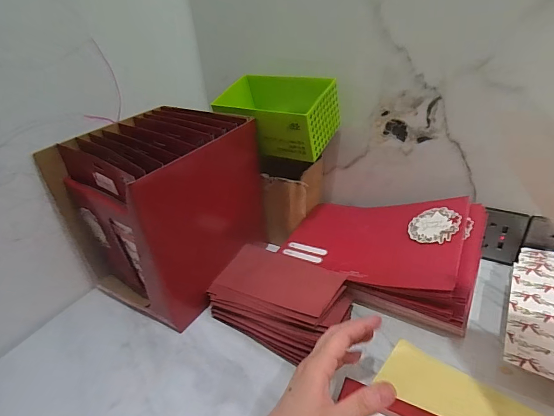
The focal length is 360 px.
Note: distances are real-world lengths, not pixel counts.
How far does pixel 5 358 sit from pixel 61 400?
13.4cm

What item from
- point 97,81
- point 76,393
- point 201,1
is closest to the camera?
point 76,393

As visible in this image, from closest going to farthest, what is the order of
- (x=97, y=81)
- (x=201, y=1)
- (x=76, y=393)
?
(x=76, y=393) → (x=97, y=81) → (x=201, y=1)

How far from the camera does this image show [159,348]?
1.557ft

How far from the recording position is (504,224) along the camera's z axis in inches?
21.47

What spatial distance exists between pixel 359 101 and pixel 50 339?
23.03 inches

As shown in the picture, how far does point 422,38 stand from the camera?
483mm

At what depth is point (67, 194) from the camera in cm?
51.8

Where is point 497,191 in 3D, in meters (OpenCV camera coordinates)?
(0.330, -0.025, 0.531)

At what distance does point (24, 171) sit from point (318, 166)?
1.419 ft

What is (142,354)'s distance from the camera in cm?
47.0

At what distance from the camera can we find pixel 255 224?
0.712 m

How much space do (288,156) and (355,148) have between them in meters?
0.127

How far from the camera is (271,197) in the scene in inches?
23.46

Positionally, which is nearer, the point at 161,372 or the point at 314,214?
the point at 161,372

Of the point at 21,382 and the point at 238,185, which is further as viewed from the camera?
the point at 238,185

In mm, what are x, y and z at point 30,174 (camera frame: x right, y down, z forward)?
(-322, -44, 465)

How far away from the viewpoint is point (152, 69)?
0.705 metres

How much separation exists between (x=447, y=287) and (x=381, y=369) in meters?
0.128

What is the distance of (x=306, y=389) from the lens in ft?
1.028

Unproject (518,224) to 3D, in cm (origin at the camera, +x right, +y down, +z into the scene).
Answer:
(36.3, 2.6, 53.5)

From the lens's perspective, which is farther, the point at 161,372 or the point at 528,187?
the point at 528,187

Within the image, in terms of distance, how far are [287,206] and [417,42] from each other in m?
0.304
